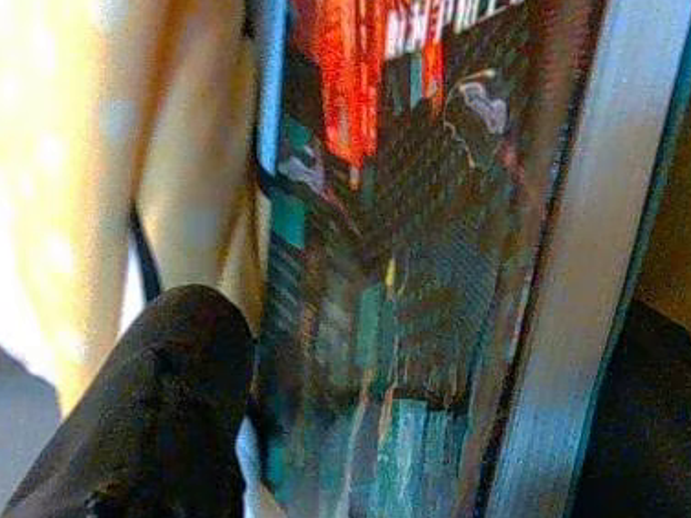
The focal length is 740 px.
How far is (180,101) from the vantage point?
18.5cm

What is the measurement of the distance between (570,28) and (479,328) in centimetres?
3.1

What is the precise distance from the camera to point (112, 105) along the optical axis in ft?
0.56

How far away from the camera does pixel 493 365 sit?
7.4 cm

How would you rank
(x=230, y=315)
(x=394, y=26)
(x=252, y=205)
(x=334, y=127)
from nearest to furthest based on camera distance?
1. (x=230, y=315)
2. (x=394, y=26)
3. (x=334, y=127)
4. (x=252, y=205)

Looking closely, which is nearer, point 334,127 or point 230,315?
point 230,315

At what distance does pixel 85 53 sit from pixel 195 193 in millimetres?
43

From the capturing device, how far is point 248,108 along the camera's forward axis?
207mm

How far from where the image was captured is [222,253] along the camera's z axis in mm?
202

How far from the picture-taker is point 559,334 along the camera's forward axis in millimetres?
69

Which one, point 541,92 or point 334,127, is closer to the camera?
point 541,92

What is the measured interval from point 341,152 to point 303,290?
40mm

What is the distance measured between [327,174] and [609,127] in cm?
10.8

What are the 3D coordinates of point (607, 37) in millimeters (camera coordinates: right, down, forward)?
(22, -18, 63)

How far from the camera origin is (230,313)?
8.7cm

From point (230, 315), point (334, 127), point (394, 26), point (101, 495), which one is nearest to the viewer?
point (101, 495)

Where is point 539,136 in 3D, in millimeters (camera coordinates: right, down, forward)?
(18, -11, 70)

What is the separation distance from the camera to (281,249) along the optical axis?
0.20 m

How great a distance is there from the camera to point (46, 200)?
181 mm

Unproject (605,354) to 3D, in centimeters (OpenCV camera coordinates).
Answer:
(2.4, 0.9, 7.0)

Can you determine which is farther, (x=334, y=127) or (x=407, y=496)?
(x=334, y=127)
